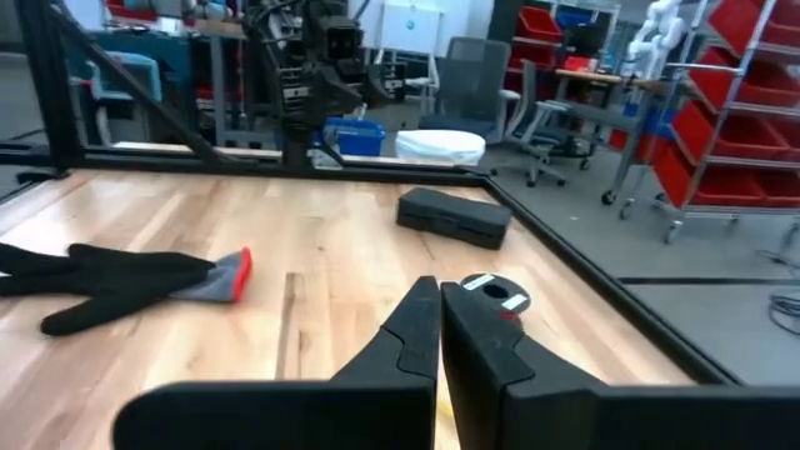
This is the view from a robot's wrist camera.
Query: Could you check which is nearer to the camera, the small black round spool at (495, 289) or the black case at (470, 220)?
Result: The small black round spool.
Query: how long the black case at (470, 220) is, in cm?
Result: 15.4 centimeters.
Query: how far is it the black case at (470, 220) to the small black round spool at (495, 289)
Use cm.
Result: 16.7 centimeters.
